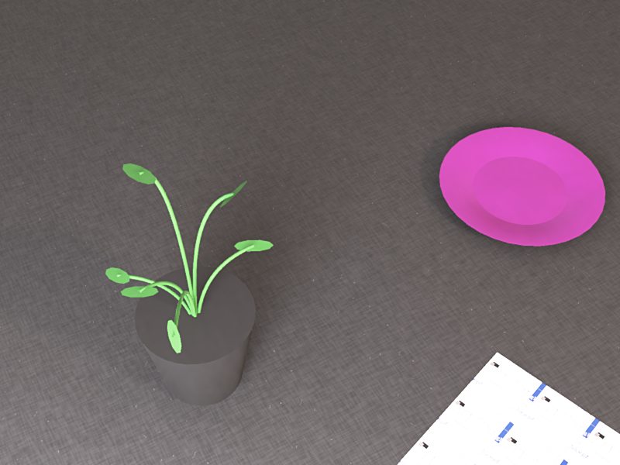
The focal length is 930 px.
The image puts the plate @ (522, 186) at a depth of 4.7 ft.
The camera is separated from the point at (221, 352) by 3.6 ft.
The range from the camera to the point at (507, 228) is 4.5 ft.
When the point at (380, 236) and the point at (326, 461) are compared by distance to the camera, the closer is the point at (326, 461).
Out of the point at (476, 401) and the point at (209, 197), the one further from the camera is the point at (209, 197).
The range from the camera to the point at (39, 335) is 4.1 ft.
